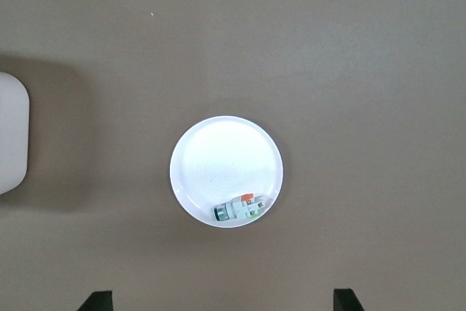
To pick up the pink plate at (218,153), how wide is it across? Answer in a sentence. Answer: The pink plate at (218,153) measures 7.3 in across.
